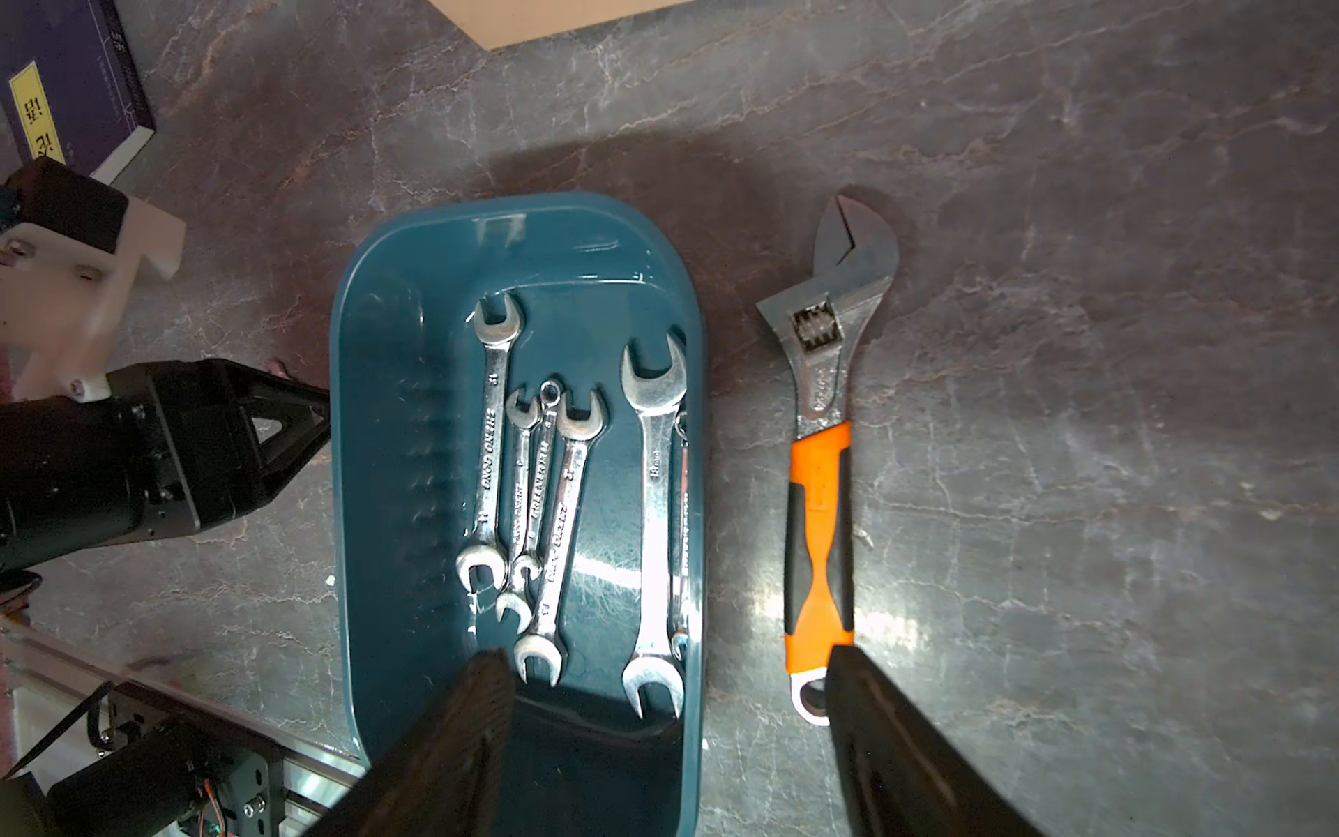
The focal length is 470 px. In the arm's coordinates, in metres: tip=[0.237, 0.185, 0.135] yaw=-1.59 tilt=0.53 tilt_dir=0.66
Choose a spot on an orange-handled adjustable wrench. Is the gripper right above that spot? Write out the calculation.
Orange-handled adjustable wrench: at (822, 464)
Going straight down, the gripper lands at: (761, 517)
Offset right in the picture ≈ 0.025 m
Offset up in the picture ≈ 0.026 m
Picture right, in the arm's axes = (cos(yaw), sin(yaw)) = (cos(-1.59), sin(-1.59)) = (-0.019, -1.000)
Picture up, in the arm's axes = (-sin(yaw), cos(yaw)) = (1.000, -0.019)
Move = offset right × picture right + offset up × picture up = 0.025 × (-0.019, -1.000) + 0.026 × (1.000, -0.019) = (0.026, -0.025) m
Target = tip + move = (0.237, 0.185) + (0.026, -0.025) = (0.263, 0.160) m
Distance to move = √(0.026² + (-0.025)²) = 0.036 m
Lined up (within 0.02 m)? 0.036 ≥ 0.02, so no
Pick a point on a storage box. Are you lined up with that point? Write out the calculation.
Storage box: at (391, 363)
Going straight down, the gripper lands at: (761, 517)
Offset right in the picture ≈ -0.170 m
Offset up in the picture ≈ 0.065 m
Picture right, in the arm's axes = (cos(yaw), sin(yaw)) = (cos(-1.59), sin(-1.59)) = (-0.019, -1.000)
Picture up, in the arm's axes = (-sin(yaw), cos(yaw)) = (1.000, -0.019)
Move = offset right × picture right + offset up × picture up = -0.170 × (-0.019, -1.000) + 0.065 × (1.000, -0.019) = (0.068, 0.169) m
Target = tip + move = (0.237, 0.185) + (0.068, 0.169) = (0.305, 0.354) m
Distance to move = √(0.068² + 0.169²) = 0.182 m
Lined up (within 0.02 m)? 0.182 ≥ 0.02, so no
